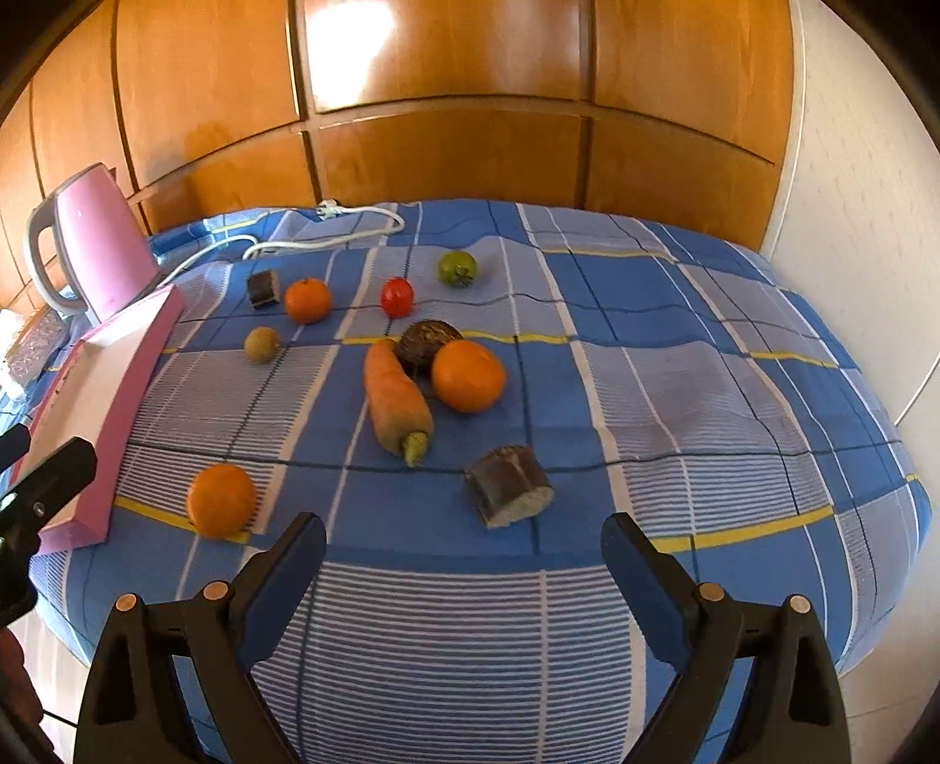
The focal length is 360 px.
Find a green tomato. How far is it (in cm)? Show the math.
Location: (457, 269)
Opposite edges: (436, 269), (477, 269)
Size in pixels = 477 - 436 = 41 px
Physical size ≈ 3.3 cm
Distance from the camera = focal length × physical size / size in pixels = 360 × 3.3 / 41 = 29.0 cm
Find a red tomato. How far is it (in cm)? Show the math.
Location: (397, 297)
Opposite edges: (395, 319), (398, 276)
Size in pixels = √((398 - 395)² + (319 - 276)²) = 43 px
Physical size ≈ 3.2 cm
Distance from the camera = focal length × physical size / size in pixels = 360 × 3.2 / 43 = 26.8 cm
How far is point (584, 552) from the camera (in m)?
0.14
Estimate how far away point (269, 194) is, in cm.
42.3
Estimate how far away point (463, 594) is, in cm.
13.1
